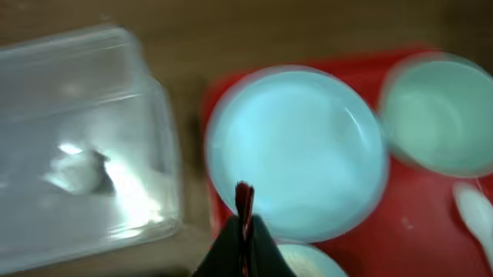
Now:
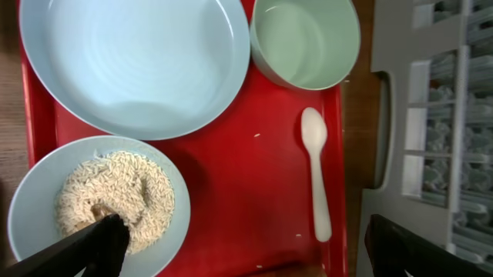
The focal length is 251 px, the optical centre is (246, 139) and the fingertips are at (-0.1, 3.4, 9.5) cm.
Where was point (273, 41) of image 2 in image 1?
[402, 128]
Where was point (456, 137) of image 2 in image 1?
out of view
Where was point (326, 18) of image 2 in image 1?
[458, 96]
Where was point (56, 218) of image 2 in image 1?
out of view
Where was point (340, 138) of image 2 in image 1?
out of view
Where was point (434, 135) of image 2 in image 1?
out of view
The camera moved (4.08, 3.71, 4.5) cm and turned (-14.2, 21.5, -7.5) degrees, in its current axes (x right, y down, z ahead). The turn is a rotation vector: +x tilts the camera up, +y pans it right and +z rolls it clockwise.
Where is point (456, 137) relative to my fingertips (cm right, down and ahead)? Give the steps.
Same point in image 1: out of view, so can't triangulate
Estimated depth ≈ 23.4 cm
Right of the camera ≈ 19.9 cm
Down from the camera ≈ -0.2 cm
From the fingertips = (right, down, depth) − fingertips = (19.9, -0.2, 23.4) − (-0.1, 3.4, 9.5) = (20.0, -3.6, 13.9) cm
Between the fingers? no
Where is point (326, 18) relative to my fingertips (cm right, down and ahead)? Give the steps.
Same point in image 1: (458, 96)
Lens distortion: small
Without the rotation = (458, 96) rotated by (14.2, -21.5, 7.5) degrees = (344, 63)
Shift in y = 63 − 18 = 45 px
Pixels from centre = 63 − 139 = -76 px
Depth = (focal length × move down − pixels from centre × move ahead) / shift = (251 × 3.71 − (-76) × 4.5) / 45 = (931.21 − (-342)) / 45 = 1273.21 / 45 = 28.3 cm
Right of the camera = (x − centre x) × depth / focal length = (326 − 246) × 28.3 / 251 = 9.0 cm
Down from the camera = (y − centre y) × depth / focal length = (18 − 139) × 28.3 / 251 = -13.6 cm
From the fingertips = (right, down, depth) − fingertips = (9.0, -13.6, 28.3) − (-0.1, 3.4, 9.5) = (9.1, -17.0, 18.8) cm
Between the fingers? no
